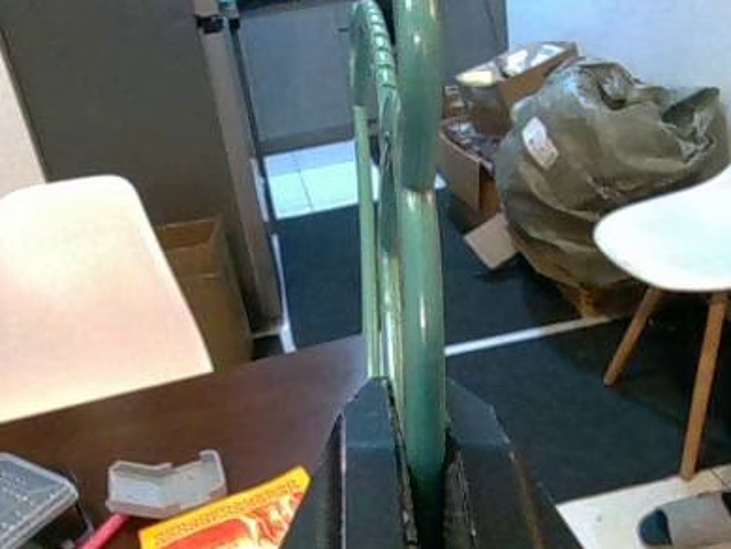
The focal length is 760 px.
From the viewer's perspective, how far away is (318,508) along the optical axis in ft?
0.260

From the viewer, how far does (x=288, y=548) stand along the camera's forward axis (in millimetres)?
76

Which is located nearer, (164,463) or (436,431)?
(436,431)

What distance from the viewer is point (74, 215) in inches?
45.89

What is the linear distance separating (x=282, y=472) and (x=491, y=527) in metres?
0.497

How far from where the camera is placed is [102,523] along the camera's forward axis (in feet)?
1.743

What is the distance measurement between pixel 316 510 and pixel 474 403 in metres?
0.023

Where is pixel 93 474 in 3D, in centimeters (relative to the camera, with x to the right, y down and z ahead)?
(-21.2, 15.6, 58.5)

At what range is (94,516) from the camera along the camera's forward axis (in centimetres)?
54.1

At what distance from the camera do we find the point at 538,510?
7.7 centimetres

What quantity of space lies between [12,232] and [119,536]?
790 mm

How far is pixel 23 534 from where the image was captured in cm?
46.8

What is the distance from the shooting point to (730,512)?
133.3cm

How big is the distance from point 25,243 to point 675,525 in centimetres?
117.7

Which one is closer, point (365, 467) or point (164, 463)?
point (365, 467)

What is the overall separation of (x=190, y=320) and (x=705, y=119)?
127.4 centimetres

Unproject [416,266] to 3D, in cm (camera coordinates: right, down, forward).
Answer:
(0.5, -0.1, 8.4)

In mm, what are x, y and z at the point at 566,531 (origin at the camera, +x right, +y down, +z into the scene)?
(20, 26, 77)

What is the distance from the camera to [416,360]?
0.083 metres
